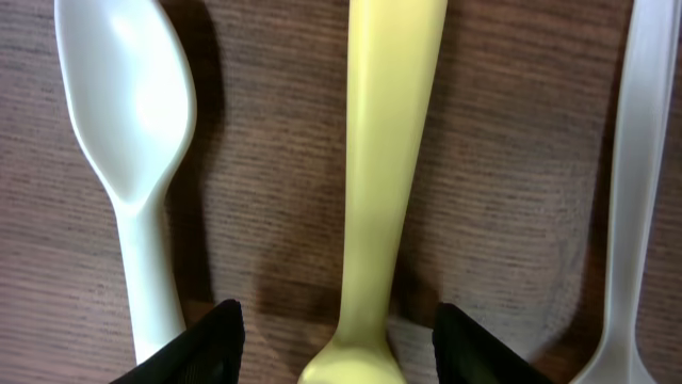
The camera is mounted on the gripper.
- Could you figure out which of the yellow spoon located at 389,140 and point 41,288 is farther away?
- point 41,288
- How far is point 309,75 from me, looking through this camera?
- 8.9 cm
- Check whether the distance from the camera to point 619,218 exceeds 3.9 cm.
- yep
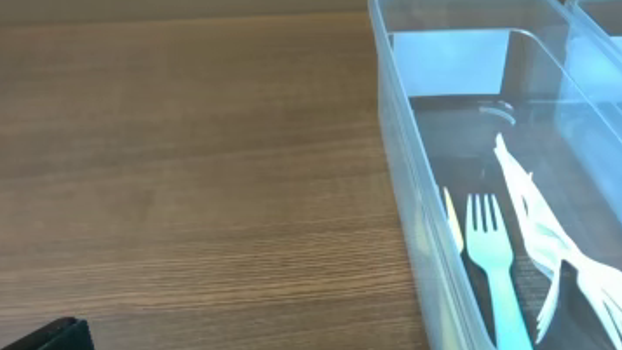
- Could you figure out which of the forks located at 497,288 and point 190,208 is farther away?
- point 190,208
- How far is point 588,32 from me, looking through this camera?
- 33.5 cm
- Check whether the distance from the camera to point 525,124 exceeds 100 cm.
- nope
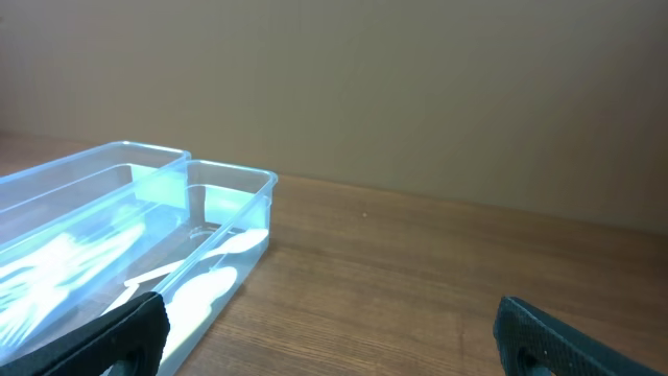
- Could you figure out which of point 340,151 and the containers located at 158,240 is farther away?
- point 340,151
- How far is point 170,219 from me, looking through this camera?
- 44.3 cm
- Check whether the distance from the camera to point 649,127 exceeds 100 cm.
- nope
